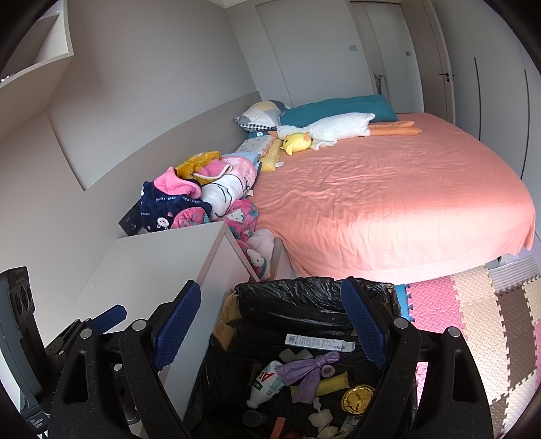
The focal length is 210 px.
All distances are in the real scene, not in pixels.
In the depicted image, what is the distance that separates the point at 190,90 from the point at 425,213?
1482mm

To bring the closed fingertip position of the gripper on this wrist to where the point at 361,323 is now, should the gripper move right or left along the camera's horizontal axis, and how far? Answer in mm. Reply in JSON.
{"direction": "right", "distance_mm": 43}

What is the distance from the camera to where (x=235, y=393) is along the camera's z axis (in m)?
0.34

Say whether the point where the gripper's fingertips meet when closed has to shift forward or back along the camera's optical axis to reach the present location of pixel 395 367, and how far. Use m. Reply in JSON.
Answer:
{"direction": "back", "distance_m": 0.080}

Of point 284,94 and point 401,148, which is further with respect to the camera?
point 284,94

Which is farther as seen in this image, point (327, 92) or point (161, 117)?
point (327, 92)

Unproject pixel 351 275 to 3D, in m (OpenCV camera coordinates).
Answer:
(0.359, 0.209, 0.861)

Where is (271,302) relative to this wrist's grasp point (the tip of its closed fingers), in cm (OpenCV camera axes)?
(0.1, 11.9, 28.5)

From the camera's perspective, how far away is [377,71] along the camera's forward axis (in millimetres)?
2572

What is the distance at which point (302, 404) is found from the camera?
1.102 ft

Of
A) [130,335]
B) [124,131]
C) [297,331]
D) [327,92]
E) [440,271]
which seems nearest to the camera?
[130,335]

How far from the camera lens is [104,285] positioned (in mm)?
415

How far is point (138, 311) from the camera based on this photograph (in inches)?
12.34

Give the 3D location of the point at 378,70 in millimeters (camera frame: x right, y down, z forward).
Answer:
(1936, -2837, 2555)

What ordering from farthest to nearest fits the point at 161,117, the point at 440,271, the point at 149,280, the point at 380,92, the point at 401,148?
the point at 380,92 → the point at 401,148 → the point at 161,117 → the point at 440,271 → the point at 149,280

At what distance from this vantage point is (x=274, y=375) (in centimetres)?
39.3

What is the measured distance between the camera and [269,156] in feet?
4.42

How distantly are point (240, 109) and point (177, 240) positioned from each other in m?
1.77

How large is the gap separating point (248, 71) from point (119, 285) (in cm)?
277.2

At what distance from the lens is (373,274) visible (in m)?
0.83

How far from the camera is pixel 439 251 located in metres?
0.67

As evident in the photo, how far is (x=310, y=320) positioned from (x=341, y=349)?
0.11 m

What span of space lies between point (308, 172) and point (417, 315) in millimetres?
951

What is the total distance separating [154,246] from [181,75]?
46.38 inches

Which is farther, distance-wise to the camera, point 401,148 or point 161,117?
point 401,148

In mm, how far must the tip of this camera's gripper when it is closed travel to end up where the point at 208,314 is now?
280

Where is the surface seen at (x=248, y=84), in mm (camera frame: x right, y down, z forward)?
(-272, -1719, 2057)
